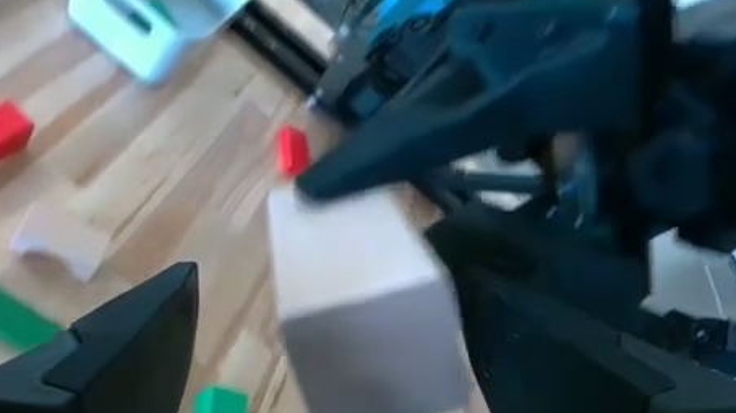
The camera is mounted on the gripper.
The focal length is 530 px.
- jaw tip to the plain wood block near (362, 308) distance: 0.021 metres
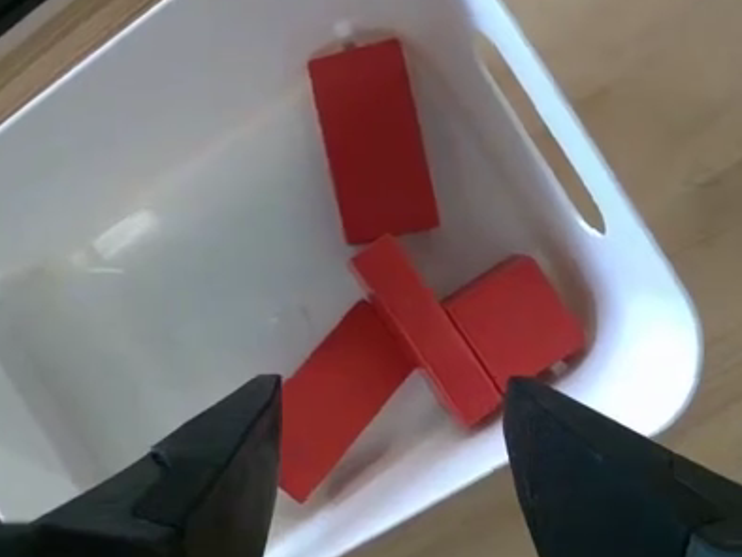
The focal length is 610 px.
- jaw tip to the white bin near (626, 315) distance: 0.084 metres
